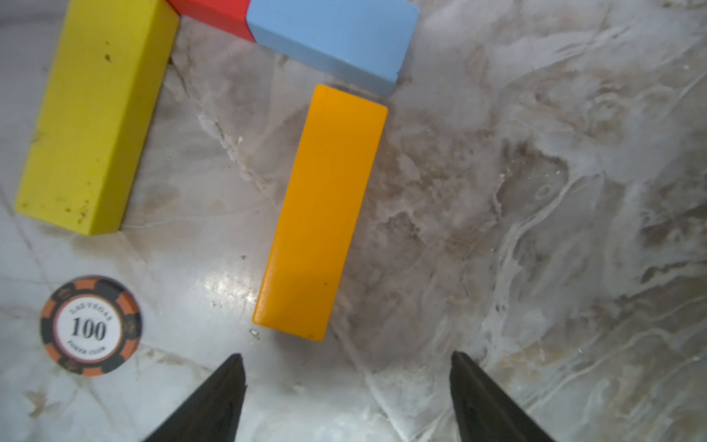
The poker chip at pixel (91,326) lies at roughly 4.2 in from the camera.
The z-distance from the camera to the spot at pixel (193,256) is 4.4 in.
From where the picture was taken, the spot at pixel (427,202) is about 4.6 in away.
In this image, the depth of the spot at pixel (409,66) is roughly 4.4 in.
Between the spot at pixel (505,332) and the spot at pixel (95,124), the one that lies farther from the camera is the spot at pixel (505,332).
